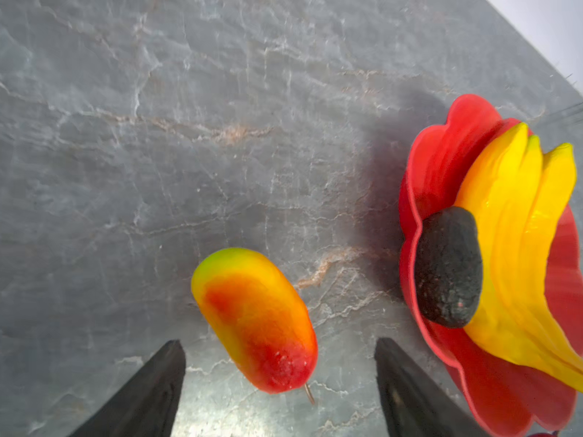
1. Looking through the wrist camera, on which side of the gripper would you not find the dark bumpy avocado: right or left?
left
2. To push the dark bumpy avocado out of the shot without it ever being centred, should the camera turn left or right?
left
